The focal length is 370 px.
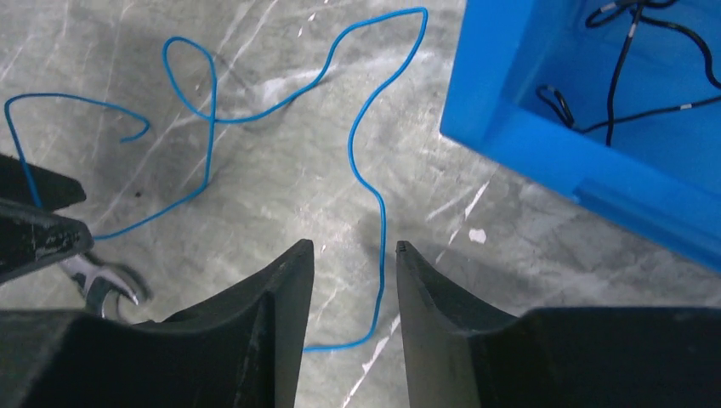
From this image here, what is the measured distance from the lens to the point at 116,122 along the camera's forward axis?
0.222 meters

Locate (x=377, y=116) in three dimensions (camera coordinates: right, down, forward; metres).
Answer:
(0.004, -0.039, 0.167)

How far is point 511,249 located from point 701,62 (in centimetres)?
8.9

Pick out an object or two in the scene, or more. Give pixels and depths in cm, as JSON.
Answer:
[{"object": "blue two-compartment bin", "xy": [544, 137], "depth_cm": 9.4}]

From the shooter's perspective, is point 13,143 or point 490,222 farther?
point 13,143

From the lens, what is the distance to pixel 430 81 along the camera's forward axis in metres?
0.157

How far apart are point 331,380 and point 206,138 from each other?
0.144 meters

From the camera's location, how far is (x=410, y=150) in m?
0.163

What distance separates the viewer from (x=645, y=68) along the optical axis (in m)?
0.127

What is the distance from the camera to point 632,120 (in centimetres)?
13.0

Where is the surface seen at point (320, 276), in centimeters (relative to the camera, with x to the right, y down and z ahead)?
(-2.3, 3.7, 18.4)

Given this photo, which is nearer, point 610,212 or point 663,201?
point 663,201

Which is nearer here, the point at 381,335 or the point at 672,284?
the point at 672,284

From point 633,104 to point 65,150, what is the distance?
1.029ft

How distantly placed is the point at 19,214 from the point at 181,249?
8.4 cm

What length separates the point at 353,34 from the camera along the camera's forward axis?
0.548ft

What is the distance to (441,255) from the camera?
16.2cm

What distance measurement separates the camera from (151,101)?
21.1 cm
